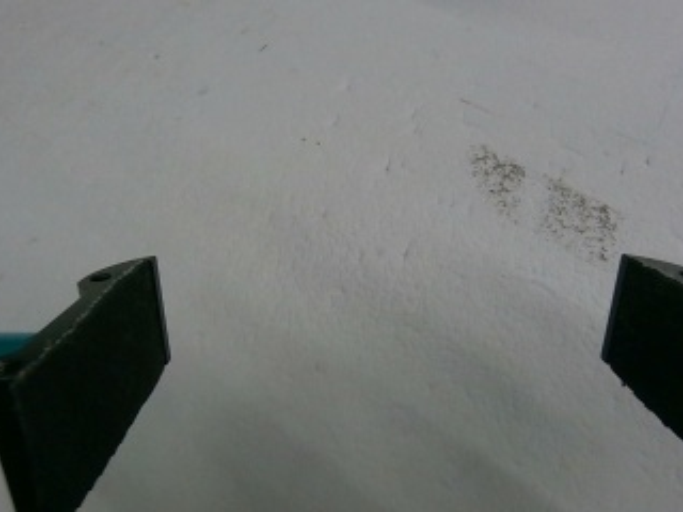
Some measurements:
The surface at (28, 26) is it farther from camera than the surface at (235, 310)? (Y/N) Y.
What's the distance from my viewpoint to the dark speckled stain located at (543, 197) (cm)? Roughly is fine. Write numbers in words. Fifteen centimetres.
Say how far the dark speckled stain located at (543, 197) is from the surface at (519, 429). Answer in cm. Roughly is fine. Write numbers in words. Seven centimetres.
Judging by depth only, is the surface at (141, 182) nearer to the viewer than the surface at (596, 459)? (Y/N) N.
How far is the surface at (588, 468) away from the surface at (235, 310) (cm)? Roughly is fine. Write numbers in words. Ten centimetres.
